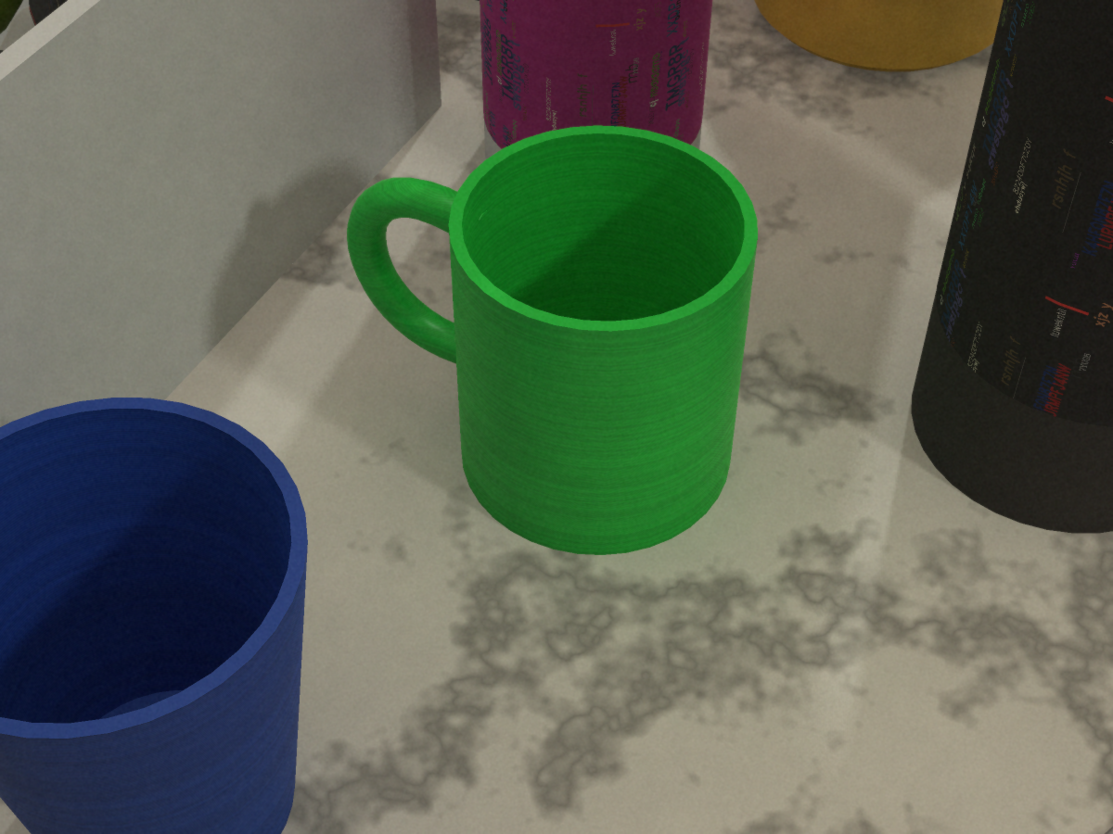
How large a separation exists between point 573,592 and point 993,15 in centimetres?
25.8

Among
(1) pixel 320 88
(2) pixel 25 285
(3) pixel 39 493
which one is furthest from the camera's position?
(1) pixel 320 88

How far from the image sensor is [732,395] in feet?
1.341

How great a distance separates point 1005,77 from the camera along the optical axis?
363 mm

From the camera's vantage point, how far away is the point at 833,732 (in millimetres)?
388

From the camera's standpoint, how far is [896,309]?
481 mm

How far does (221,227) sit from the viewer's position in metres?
0.451

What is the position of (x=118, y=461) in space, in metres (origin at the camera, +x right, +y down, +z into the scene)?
(-0.089, 0.009, 0.346)

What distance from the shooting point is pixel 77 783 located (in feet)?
0.992

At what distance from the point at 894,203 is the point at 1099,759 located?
19.2cm

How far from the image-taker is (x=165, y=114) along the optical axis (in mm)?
411

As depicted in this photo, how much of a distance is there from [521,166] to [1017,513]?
0.497 feet

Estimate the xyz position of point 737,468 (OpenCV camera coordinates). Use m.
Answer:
(0.047, 0.013, 0.441)

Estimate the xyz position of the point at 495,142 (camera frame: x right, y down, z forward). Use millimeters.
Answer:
(-18, -82, 507)

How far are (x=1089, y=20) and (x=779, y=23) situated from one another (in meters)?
0.238

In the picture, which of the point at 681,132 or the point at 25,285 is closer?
the point at 25,285

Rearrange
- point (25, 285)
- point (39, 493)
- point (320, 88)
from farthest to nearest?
point (320, 88), point (25, 285), point (39, 493)

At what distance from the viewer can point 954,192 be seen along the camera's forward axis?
0.516 m

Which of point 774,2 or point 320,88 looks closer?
point 320,88

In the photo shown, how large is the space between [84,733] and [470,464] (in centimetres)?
15.8

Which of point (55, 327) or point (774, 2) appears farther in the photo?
point (774, 2)

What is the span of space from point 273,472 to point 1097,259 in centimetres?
18.0

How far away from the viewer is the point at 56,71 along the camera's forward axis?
0.369 metres
